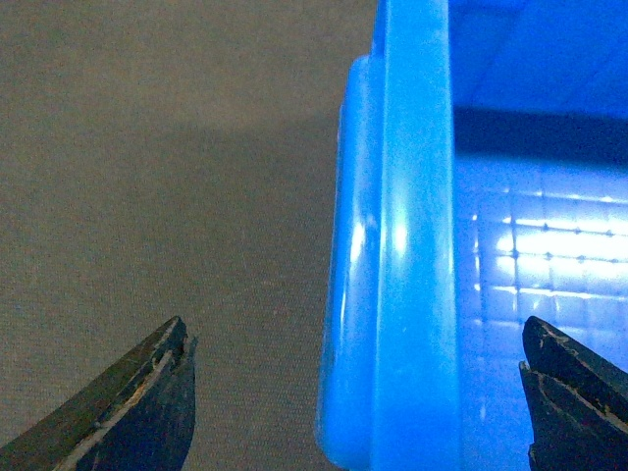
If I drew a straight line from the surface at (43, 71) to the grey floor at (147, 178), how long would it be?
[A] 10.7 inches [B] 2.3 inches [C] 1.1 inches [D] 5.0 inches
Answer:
[D] 5.0 inches
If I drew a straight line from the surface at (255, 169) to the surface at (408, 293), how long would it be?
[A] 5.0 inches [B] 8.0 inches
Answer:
[B] 8.0 inches
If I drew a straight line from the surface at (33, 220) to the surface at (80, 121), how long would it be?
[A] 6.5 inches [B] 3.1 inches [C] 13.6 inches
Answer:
[B] 3.1 inches
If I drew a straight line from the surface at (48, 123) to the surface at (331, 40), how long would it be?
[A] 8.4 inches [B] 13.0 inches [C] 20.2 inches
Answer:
[A] 8.4 inches
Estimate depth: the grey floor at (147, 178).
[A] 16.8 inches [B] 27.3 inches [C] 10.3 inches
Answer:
[C] 10.3 inches
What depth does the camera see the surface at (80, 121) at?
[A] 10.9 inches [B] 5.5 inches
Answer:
[A] 10.9 inches
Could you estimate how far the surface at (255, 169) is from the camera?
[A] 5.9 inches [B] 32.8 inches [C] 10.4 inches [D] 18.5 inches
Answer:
[C] 10.4 inches
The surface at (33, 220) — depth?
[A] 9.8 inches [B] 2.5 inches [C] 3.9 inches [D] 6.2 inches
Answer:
[A] 9.8 inches
